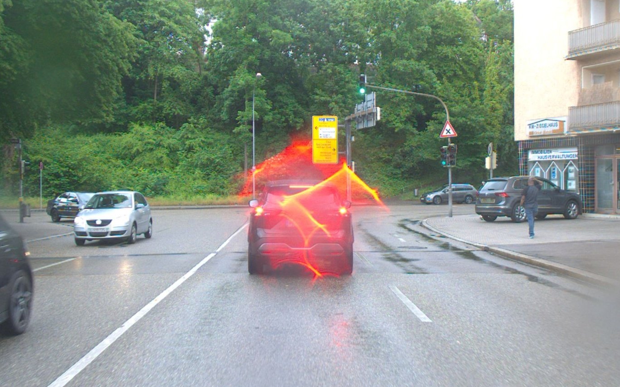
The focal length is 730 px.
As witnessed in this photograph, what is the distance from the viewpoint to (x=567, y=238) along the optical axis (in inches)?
757

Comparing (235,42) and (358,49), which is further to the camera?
(358,49)

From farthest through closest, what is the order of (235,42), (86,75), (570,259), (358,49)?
1. (358,49)
2. (235,42)
3. (86,75)
4. (570,259)

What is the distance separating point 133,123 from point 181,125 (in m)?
8.38

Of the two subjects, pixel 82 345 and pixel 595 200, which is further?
pixel 595 200

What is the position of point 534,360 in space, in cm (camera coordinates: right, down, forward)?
(199, 141, 652)

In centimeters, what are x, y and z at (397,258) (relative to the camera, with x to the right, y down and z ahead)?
(195, 138, 1633)

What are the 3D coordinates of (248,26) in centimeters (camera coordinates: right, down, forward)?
(-492, -1274, 5850)

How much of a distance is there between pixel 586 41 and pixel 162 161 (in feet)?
131

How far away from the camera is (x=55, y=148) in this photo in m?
58.3

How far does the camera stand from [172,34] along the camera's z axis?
225 feet

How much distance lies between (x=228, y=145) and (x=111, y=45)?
131 feet

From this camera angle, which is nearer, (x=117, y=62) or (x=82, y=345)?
(x=82, y=345)

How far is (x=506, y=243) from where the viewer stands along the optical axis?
1873 centimetres

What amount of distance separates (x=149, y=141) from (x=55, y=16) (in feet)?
122

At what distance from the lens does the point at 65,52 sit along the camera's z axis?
24.4 m

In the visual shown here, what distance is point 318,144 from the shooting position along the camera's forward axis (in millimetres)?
56585

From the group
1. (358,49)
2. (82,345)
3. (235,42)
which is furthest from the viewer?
(358,49)

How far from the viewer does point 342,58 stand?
2413 inches

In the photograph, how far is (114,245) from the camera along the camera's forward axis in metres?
20.3

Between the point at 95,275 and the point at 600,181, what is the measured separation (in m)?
22.7

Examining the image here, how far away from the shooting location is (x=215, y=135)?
6559 centimetres

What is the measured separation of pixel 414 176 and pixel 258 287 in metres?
55.3
